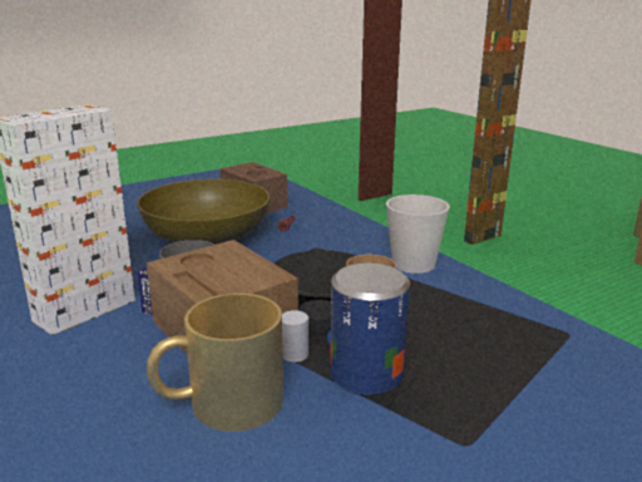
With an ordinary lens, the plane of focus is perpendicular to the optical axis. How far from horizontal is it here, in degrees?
About 67°.
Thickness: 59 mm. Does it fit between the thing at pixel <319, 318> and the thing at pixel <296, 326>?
No.
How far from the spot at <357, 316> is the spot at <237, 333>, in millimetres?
About 125 mm.
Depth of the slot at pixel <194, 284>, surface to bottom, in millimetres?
About 6 mm.
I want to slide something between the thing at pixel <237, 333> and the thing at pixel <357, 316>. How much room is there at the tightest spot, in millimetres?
About 52 mm.
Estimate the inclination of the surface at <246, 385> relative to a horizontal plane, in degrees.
About 90°.
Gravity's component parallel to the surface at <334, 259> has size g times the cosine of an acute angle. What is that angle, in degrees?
About 66°.
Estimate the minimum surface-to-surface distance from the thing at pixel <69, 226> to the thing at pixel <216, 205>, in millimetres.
About 102 mm.
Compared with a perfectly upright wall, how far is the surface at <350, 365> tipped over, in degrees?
About 0°.
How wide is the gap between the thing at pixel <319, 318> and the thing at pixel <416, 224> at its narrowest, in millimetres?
About 157 mm.
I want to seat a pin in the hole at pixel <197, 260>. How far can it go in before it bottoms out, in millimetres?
About 5 mm.
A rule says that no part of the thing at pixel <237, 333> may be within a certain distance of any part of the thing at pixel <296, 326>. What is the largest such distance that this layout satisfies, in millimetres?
About 37 mm.
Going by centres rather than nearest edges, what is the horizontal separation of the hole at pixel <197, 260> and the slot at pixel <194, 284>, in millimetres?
About 62 mm.
